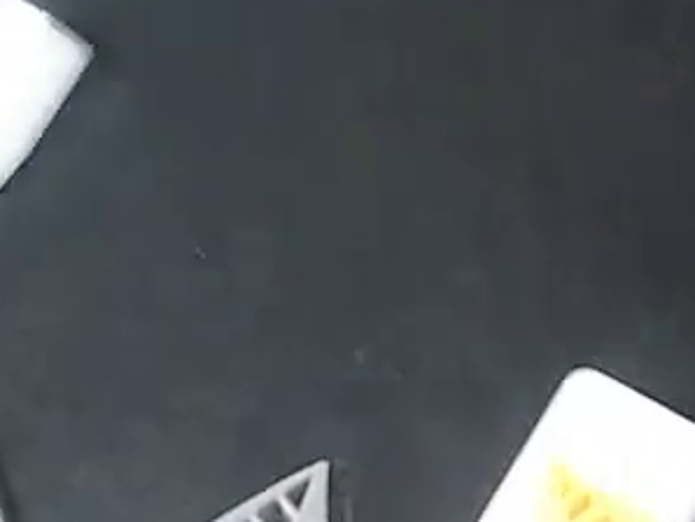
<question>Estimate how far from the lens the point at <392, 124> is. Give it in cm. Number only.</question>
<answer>22.7</answer>
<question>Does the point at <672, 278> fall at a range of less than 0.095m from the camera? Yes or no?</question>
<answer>no</answer>
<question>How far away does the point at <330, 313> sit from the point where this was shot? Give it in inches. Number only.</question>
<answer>8.5</answer>
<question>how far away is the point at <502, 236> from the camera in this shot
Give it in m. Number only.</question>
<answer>0.208</answer>
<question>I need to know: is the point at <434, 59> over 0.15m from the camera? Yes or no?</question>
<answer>yes</answer>
